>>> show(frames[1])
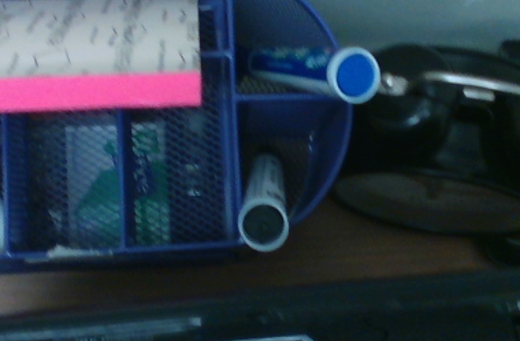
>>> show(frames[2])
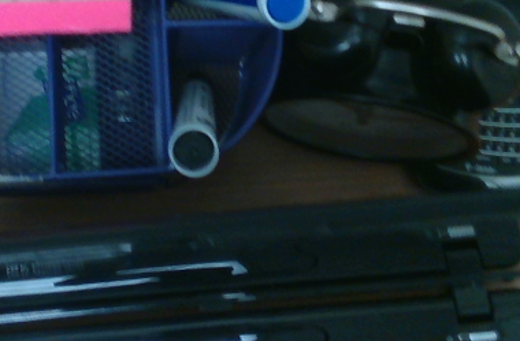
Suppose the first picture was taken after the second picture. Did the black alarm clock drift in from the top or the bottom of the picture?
the top

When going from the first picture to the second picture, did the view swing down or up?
down

